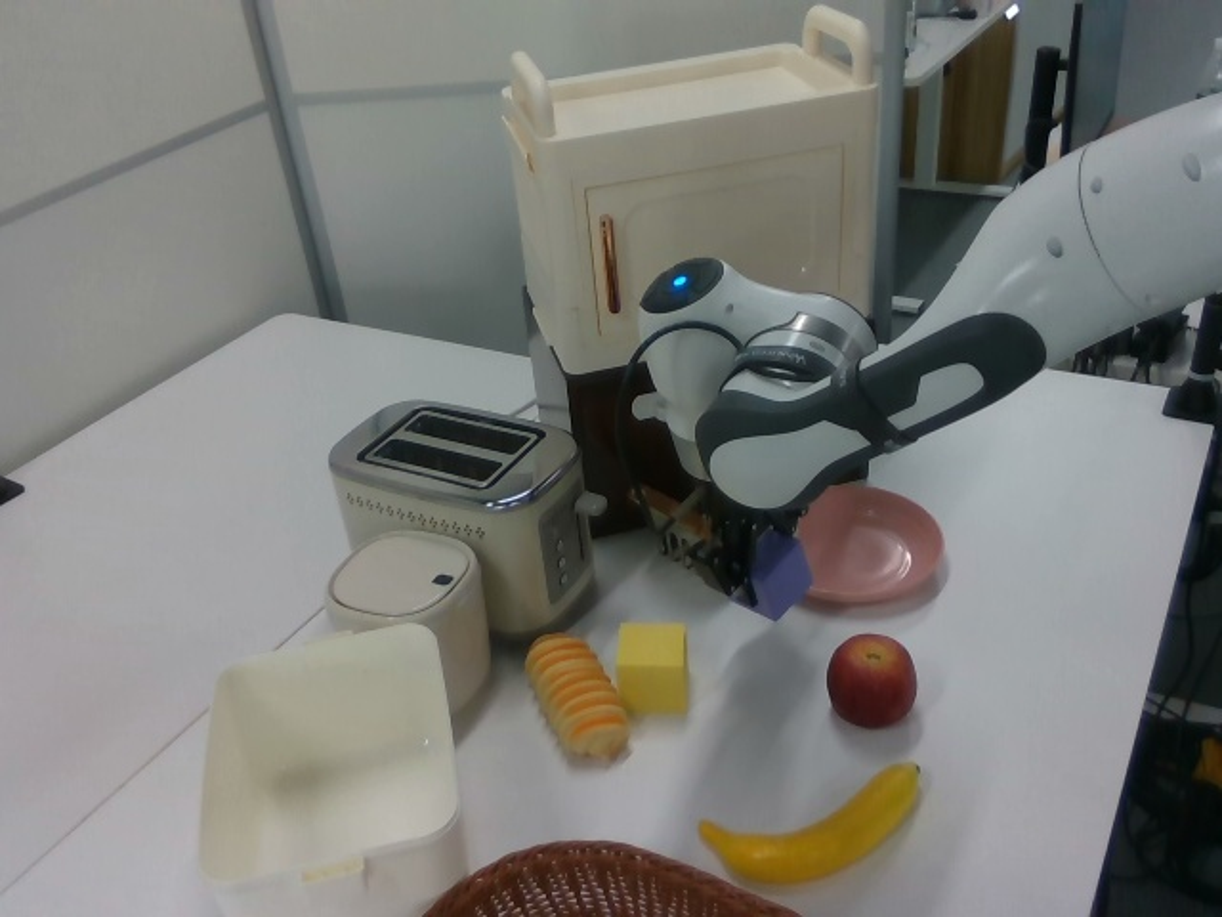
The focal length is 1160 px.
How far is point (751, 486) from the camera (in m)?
0.806
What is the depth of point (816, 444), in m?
0.772
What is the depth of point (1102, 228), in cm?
64.7
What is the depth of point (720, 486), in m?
0.824
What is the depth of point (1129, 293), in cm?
65.9
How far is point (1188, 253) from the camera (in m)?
0.628
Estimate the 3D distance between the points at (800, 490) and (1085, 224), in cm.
25.2
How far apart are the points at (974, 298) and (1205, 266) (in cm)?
12.2
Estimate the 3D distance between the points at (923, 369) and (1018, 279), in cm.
7.6
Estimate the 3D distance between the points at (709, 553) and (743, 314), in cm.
24.9
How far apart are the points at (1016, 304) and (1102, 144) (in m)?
0.101
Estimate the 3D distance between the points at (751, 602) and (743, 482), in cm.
30.2
